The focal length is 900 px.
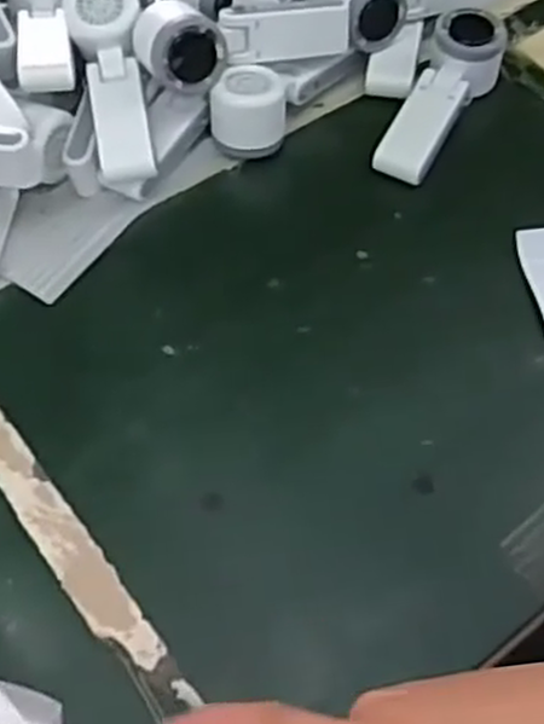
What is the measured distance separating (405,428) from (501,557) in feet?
0.34

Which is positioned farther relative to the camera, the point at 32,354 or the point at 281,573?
the point at 32,354

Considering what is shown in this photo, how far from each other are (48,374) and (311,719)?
0.35 m

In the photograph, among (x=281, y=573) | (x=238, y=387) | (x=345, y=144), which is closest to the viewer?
(x=281, y=573)

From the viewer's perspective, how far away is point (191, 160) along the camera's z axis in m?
0.71

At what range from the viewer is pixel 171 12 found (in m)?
0.67

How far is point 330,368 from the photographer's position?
607 millimetres

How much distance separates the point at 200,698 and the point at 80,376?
0.23 metres

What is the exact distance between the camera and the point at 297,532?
54.7 cm

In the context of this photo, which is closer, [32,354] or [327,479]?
[327,479]

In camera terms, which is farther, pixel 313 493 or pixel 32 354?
pixel 32 354

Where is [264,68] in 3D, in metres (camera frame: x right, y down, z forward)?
(-0.005, -0.232, 0.705)

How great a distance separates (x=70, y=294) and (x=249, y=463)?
190mm

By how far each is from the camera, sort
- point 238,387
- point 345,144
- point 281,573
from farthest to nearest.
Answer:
point 345,144 > point 238,387 > point 281,573

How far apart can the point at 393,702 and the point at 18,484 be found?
31.5 centimetres

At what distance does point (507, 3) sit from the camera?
0.81m

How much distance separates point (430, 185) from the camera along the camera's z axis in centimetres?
69.2

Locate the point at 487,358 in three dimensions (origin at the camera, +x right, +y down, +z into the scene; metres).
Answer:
(0.149, -0.003, 0.612)

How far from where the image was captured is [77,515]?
22.04 inches

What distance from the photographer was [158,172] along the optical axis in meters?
0.69

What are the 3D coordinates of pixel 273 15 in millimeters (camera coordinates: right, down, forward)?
(2, -266, 684)

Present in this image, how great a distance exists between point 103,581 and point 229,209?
296mm

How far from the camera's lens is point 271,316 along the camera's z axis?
2.075 ft
